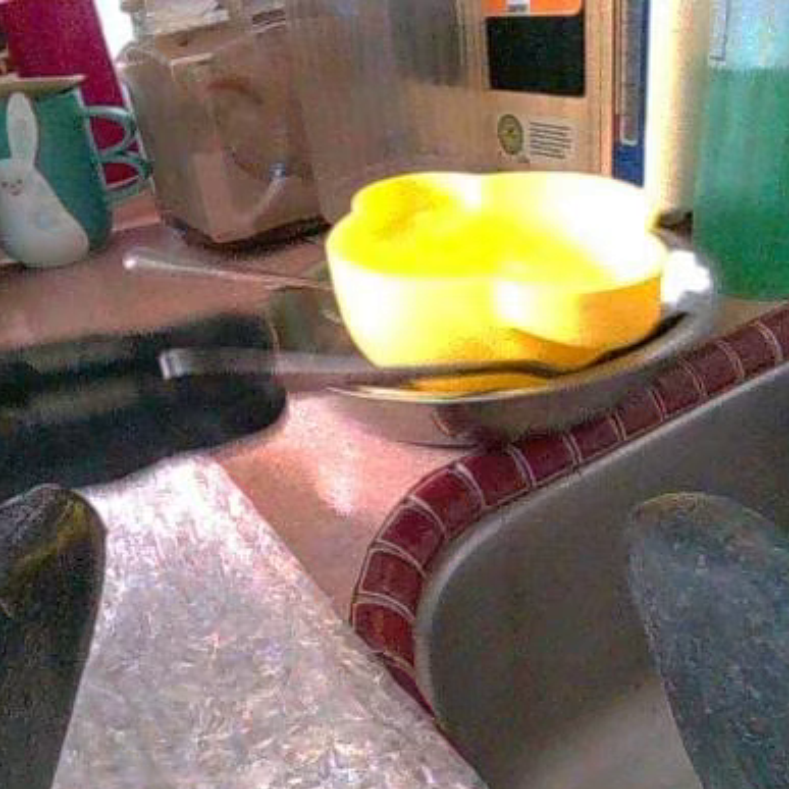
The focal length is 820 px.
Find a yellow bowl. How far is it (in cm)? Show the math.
Position in the image: (584, 300)
Edges: (331, 272), (661, 272)
Size in pixels = 661 - 331 = 330 px
Real size ≈ 9.8 cm
Distance = focal length * real size / size in pixels = 820 * 9.8 / 330 = 24.4 cm
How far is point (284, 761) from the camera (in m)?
0.158
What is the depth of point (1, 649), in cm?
6.9
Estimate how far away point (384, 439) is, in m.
0.277
